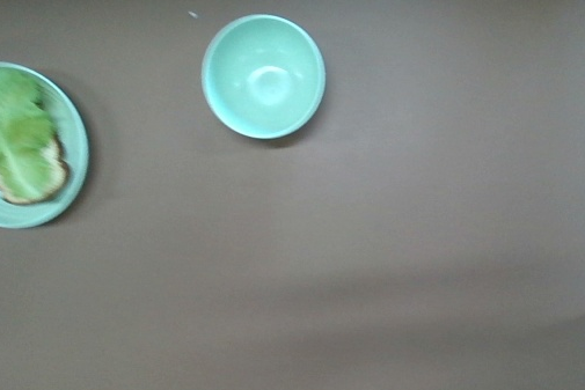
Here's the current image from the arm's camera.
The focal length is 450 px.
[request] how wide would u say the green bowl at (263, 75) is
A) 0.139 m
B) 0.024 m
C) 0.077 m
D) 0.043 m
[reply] A)
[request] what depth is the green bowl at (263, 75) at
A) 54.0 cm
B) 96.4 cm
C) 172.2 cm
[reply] A)
